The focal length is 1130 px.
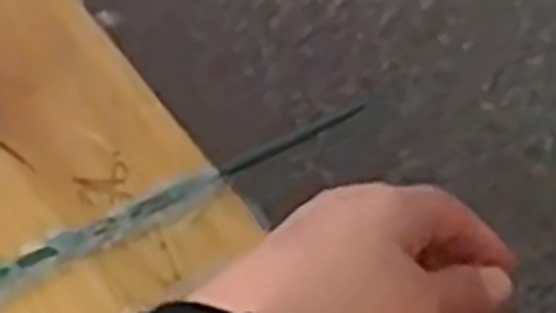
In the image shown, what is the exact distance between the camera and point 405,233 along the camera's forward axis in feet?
1.381

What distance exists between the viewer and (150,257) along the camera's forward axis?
473 millimetres

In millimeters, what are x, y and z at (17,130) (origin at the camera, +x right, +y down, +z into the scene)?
(-116, -12, 501)

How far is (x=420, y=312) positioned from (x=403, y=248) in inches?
0.94

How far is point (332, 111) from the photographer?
156.5 cm

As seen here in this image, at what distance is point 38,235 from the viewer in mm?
466

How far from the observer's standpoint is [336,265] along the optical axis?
1.301ft

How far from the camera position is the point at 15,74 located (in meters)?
0.518

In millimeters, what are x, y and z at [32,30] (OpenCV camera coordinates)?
(-118, -60, 536)

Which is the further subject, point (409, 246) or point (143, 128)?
point (143, 128)

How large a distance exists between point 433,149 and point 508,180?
0.107 meters

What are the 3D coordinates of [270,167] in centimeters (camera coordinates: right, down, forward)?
(-1.0, 1.4, 144.5)

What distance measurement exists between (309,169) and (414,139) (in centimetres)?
15.9

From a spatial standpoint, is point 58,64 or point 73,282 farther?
point 58,64

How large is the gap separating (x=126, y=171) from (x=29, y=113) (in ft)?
0.178

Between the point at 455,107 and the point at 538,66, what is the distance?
0.154 meters

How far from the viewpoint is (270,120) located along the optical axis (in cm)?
156.6

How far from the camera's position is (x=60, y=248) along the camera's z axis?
45.7 cm

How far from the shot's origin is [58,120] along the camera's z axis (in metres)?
0.507

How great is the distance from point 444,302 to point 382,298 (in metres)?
0.032

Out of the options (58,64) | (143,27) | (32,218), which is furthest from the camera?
(143,27)

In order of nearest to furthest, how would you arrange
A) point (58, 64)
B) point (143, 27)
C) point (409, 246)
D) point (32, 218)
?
point (409, 246)
point (32, 218)
point (58, 64)
point (143, 27)

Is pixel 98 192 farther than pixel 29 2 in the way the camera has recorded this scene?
No
